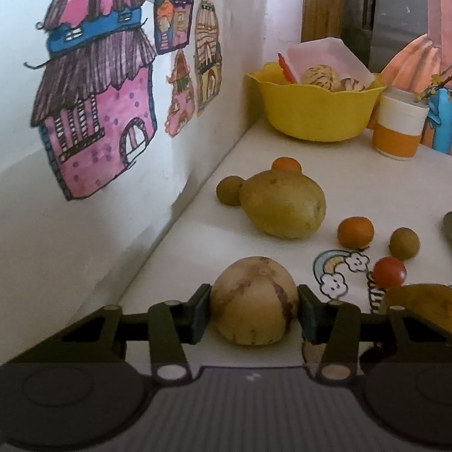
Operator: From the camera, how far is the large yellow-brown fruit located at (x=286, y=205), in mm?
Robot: 195 millimeters
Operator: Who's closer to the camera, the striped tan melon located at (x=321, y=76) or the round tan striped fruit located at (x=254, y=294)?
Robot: the round tan striped fruit
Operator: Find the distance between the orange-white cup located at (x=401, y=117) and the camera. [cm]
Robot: 35.2 centimeters
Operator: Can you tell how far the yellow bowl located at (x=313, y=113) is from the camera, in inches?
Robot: 13.6 inches
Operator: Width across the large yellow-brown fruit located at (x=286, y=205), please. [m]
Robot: 0.064 meters
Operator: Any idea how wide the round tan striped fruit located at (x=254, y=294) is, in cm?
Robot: 4.3 centimeters
